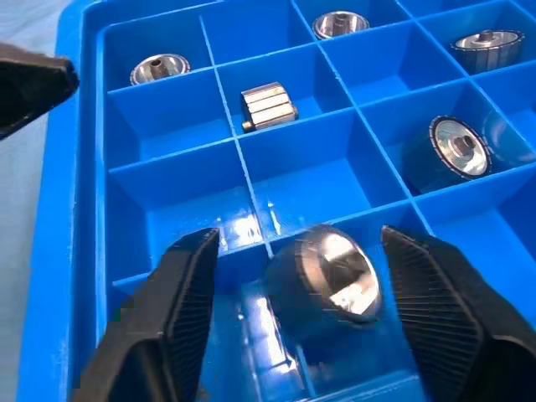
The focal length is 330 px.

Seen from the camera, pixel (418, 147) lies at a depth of fourteen centimetres.
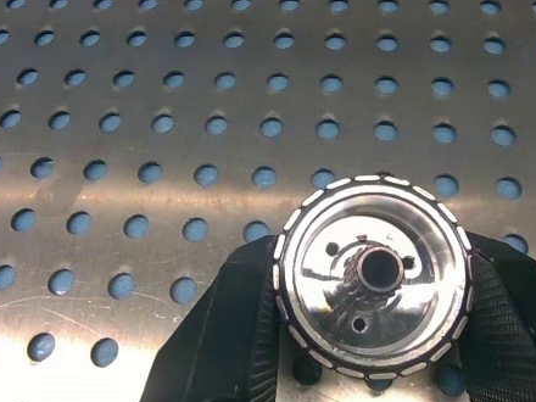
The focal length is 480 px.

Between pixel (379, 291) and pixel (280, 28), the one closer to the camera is pixel (379, 291).
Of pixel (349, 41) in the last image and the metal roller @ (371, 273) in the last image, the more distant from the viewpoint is pixel (349, 41) in the last image.
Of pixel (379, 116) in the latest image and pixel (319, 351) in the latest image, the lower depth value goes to pixel (319, 351) in the latest image.
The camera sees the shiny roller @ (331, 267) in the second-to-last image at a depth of ten centimetres.
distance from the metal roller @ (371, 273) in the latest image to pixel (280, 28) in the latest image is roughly ten centimetres
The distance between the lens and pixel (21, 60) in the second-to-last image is eight centimetres.
